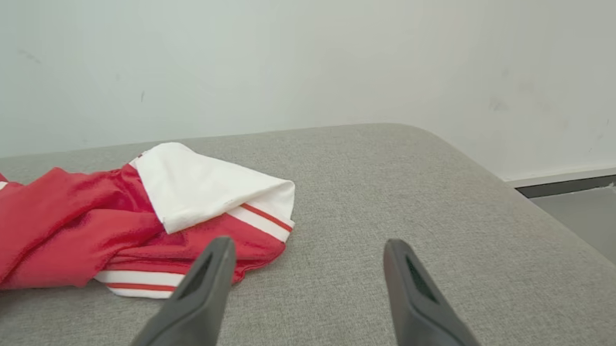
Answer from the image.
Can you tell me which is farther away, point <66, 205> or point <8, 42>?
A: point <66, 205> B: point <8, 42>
B
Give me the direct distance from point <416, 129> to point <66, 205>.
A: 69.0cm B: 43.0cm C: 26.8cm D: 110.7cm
B
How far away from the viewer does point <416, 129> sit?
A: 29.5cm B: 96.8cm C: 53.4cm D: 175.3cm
C
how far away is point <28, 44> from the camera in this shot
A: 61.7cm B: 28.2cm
A
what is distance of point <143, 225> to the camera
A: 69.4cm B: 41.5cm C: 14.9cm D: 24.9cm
D
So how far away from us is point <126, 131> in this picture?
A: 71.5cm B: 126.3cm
A
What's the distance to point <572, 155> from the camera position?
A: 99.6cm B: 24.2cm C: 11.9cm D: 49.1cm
A
